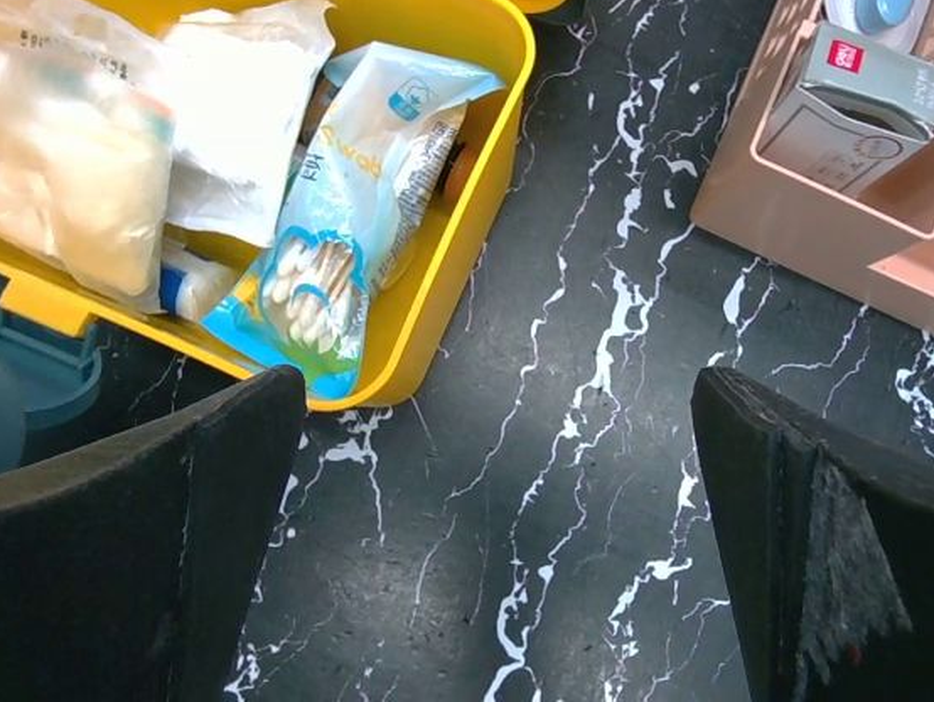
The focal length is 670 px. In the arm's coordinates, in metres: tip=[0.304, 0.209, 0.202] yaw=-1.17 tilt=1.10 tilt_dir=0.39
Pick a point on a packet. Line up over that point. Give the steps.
Packet: pixel (381, 144)
Spot straight below the gripper: (502, 420)
Gap right in the image ~ -0.047 m
Gap up in the image ~ 0.102 m
Image right, in the arm's axes = (cos(yaw), sin(yaw)) = (cos(-1.17), sin(-1.17)) = (0.390, -0.921)
Image up, in the arm's axes = (-sin(yaw), cos(yaw)) = (0.921, 0.390)
Move = gap right * image right + gap up * image up = -0.047 * (0.390, -0.921) + 0.102 * (0.921, 0.390) = (0.076, 0.083) m
Target = tip + move = (0.304, 0.209) + (0.076, 0.083) = (0.380, 0.292) m
Distance to move = sqrt(0.076**2 + 0.083**2) = 0.113 m
Lined up to begin with (within 0.02 m)? 0.113 >= 0.02, so no
